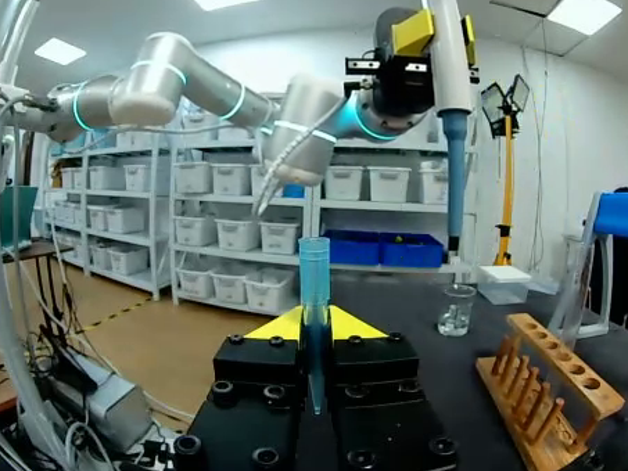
Relative to the camera, is the thin test tube at pixel column 312, row 310 nearer than the surface at column 521, row 258?
yes
For the surface at column 150, row 398 and the surface at column 298, row 204, whose distance to the camera is larger?
the surface at column 298, row 204
What distance is the surface at column 129, row 269 from the camera at in feet?
8.2 feet
